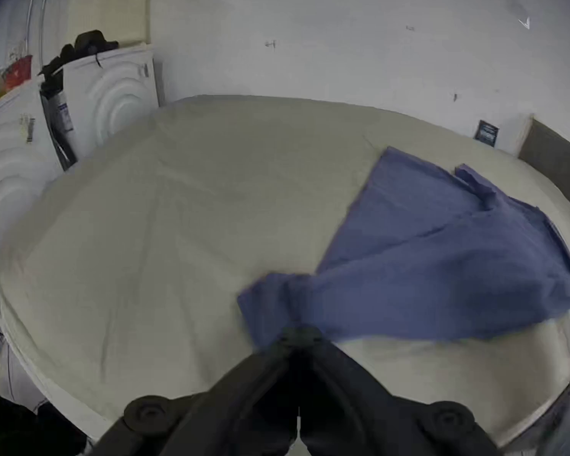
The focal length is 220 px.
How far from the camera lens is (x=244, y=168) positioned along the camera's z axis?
0.345 meters

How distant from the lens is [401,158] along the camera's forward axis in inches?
14.83

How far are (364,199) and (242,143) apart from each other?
274mm

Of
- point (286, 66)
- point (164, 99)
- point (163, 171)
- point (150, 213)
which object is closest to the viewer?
point (150, 213)

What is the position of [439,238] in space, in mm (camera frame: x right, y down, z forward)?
(179, 11, 209)

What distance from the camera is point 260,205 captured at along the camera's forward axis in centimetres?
27.6

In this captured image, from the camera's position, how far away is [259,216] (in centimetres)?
26.2

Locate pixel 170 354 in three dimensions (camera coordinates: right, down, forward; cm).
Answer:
(-9.7, 10.2, 14.3)

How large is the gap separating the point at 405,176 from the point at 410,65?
0.889 m

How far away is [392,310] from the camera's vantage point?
15.1cm

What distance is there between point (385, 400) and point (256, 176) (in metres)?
0.317

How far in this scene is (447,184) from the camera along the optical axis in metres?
0.329

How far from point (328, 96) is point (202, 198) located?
0.938 meters

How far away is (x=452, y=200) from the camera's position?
0.292 metres

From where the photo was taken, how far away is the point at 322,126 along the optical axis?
20.58 inches

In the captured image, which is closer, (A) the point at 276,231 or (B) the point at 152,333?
(B) the point at 152,333

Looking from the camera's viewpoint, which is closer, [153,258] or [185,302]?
[185,302]

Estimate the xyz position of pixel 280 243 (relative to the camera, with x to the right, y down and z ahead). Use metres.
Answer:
(-0.005, 0.016, 0.232)

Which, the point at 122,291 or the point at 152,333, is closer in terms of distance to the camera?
the point at 152,333

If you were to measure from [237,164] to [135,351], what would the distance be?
0.307 m

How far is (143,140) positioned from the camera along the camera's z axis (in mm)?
474

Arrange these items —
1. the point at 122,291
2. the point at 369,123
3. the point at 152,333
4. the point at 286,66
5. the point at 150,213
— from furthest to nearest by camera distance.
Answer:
the point at 286,66, the point at 369,123, the point at 150,213, the point at 122,291, the point at 152,333

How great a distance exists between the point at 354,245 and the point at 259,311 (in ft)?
0.401
